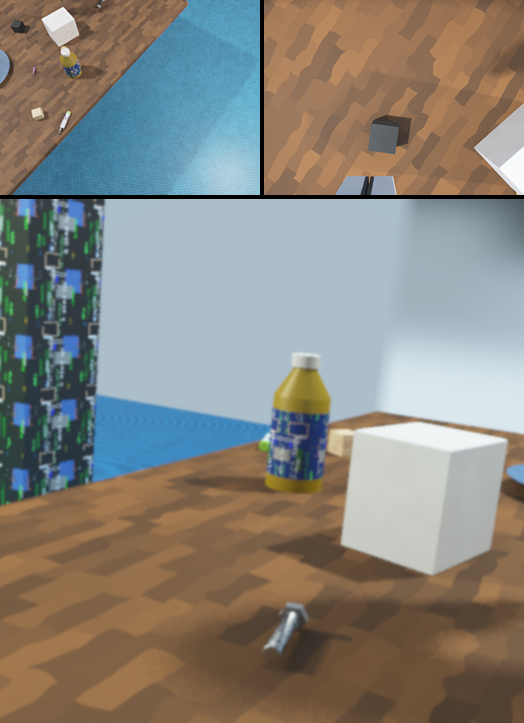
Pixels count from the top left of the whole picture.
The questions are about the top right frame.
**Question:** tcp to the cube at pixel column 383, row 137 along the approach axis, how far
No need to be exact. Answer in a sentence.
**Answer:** The forward offset of the cube at pixel column 383, row 137 from the gripper's fingertips along the tool axis is 10 inches.

